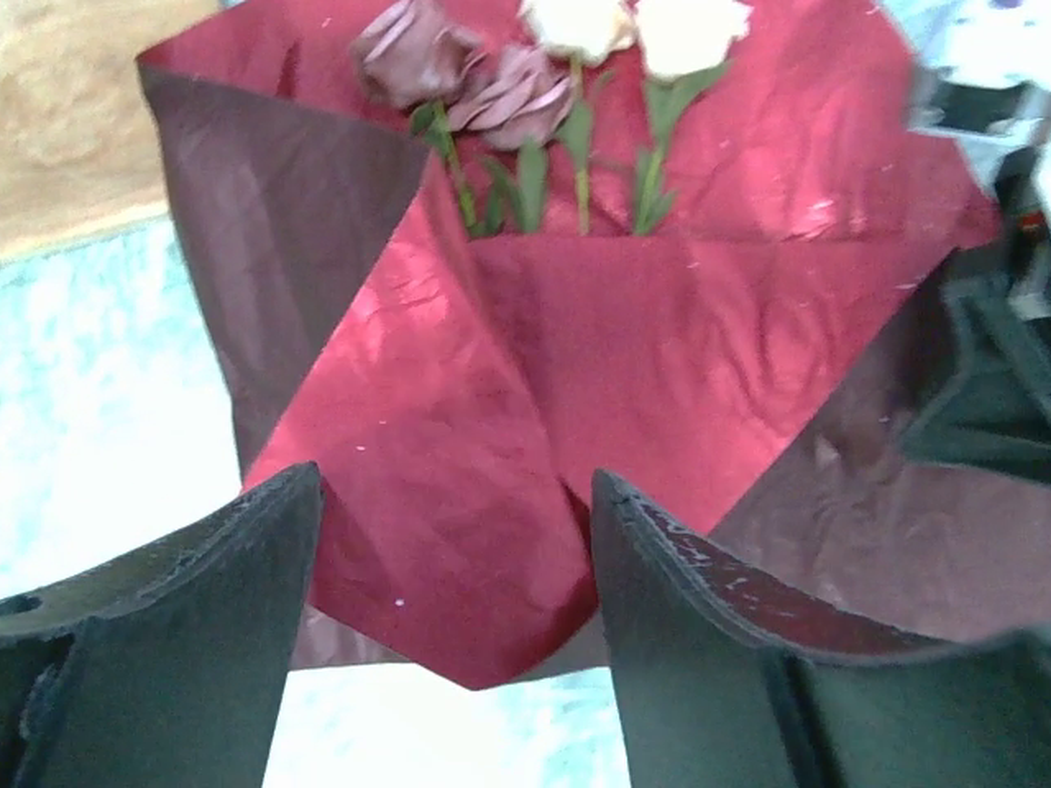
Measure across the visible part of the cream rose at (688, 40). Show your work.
True span ≈ 3.8 cm
Opposite edges: (639, 40), (734, 40)
Span in pixels = 734 - 639 = 95 px
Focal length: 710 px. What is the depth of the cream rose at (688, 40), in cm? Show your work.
Depth = focal length · true span / span in pixels = 710 · 3.8 / 95 = 28.4 cm
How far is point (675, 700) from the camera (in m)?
0.08
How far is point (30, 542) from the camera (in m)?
0.30
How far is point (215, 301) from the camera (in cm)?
28.1
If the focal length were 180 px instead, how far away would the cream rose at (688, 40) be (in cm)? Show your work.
Depth = focal length · true span / span in pixels = 180 · 3.8 / 95 = 7.2 cm
